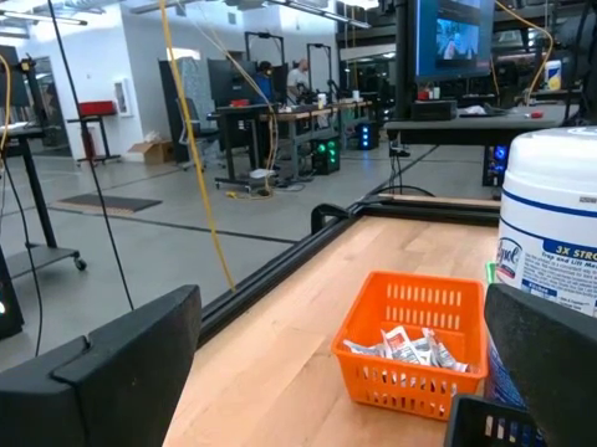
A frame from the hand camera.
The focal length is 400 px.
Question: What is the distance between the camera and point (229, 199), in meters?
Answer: 3.456 m.

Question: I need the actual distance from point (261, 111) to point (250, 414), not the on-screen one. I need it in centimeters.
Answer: 362.1 cm.

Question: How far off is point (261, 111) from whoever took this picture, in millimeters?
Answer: 3731 mm.

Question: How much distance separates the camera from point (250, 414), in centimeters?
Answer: 32.5 cm.

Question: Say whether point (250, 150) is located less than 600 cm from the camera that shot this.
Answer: Yes.

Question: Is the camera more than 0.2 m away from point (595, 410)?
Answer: No.

